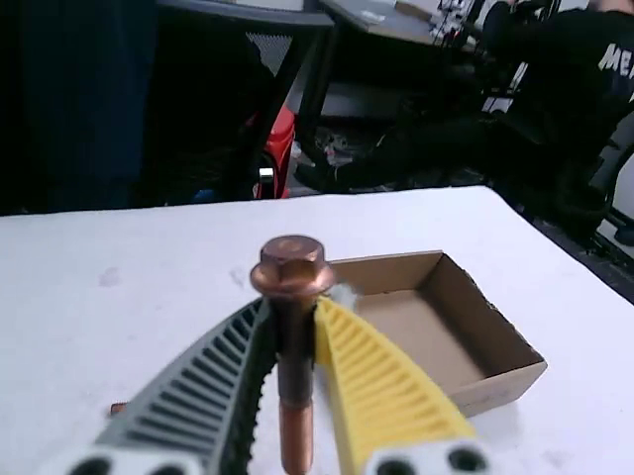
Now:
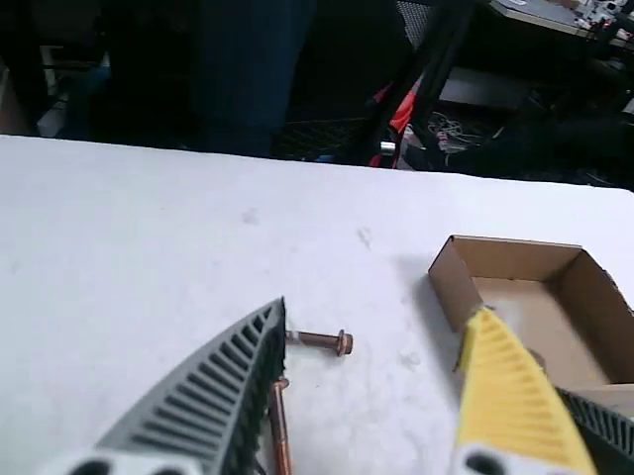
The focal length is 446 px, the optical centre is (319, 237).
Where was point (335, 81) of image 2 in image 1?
[195, 118]
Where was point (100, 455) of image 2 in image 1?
on the gripper
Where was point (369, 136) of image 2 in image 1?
[246, 164]
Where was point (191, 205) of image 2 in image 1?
[36, 277]
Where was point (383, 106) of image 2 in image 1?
[256, 132]
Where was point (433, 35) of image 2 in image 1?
[285, 64]
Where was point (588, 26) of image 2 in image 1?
[442, 35]
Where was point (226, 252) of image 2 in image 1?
[80, 324]
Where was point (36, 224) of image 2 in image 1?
out of view
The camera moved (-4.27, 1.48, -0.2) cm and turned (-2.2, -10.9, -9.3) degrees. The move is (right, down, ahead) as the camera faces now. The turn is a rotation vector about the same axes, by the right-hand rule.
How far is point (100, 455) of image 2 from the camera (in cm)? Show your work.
Same point in image 1: it moves with the camera, so can't triangulate
Estimated depth ~ 7.3 cm
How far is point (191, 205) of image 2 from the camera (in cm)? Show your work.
Same point in image 1: (36, 277)
Lens distortion: small
Without the rotation = (36, 277) rotated by (2.2, 10.9, 9.3) degrees = (142, 221)
Parallax in x = 142 - 191 = -49 px
Pixels from centre = 142 - 319 = -177 px
Depth = (focal length * move right - pixels from centre * move ahead) / parallax = (446 * (-4.27) - (-177) * (-0.2)) / (-49) = (-1904.42 - 35.4) / (-49) = -1939.82 / (-49) = 39.6 cm
